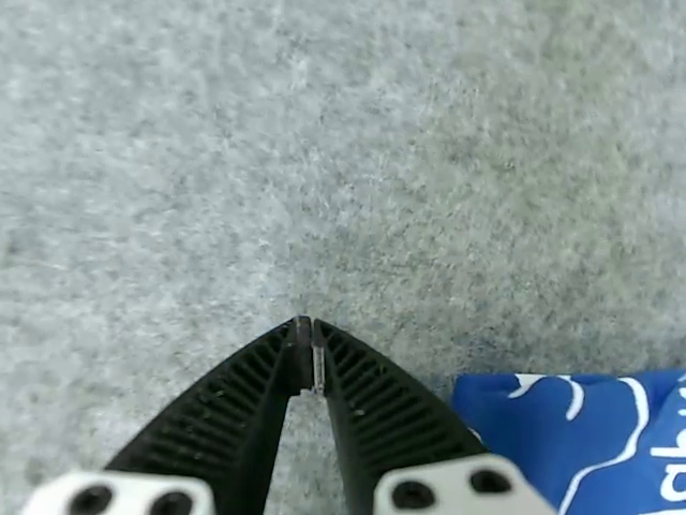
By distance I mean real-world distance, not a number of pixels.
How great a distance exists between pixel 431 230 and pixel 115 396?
9.9cm

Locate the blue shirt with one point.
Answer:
[580, 429]

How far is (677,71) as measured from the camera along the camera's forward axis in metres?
0.142

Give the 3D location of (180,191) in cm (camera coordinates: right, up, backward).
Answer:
(-4.0, 1.6, -13.0)

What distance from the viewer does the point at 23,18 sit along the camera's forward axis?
0.401ft

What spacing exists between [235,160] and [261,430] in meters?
0.071

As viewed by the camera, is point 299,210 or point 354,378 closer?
point 354,378

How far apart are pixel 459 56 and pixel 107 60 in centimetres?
9.3

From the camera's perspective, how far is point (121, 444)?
5.40 inches

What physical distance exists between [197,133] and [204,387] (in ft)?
0.217

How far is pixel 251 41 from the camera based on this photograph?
0.418 feet

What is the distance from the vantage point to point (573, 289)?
5.72 inches

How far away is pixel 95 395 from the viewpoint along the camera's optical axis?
0.134m

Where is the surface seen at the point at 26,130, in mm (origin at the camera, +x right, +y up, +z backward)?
(-78, 31, -125)

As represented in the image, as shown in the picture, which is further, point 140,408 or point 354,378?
point 140,408

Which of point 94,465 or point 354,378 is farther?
point 94,465

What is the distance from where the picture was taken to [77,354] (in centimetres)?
13.2

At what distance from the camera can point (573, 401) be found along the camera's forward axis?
134 mm
